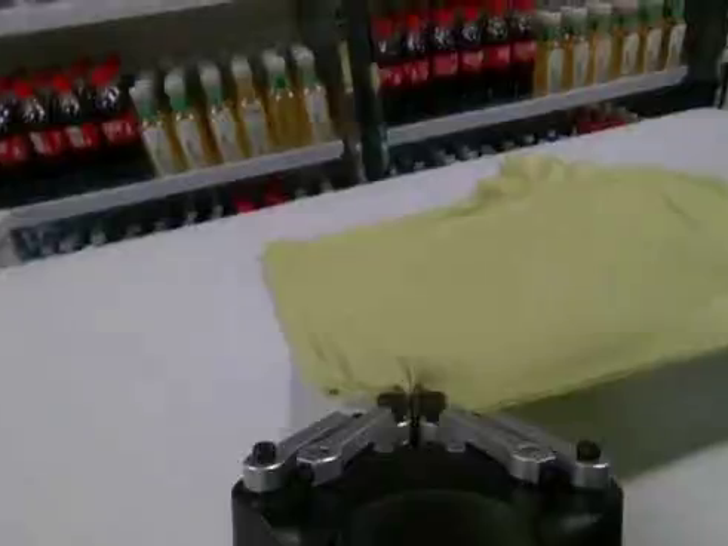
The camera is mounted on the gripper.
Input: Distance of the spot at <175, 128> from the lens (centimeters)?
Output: 110.1
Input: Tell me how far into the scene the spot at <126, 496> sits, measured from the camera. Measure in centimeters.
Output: 30.3
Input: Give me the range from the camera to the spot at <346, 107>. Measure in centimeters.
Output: 109.3
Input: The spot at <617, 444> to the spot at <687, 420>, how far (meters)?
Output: 0.049
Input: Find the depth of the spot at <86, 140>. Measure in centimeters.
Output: 106.0
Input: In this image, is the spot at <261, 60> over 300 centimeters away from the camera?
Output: No
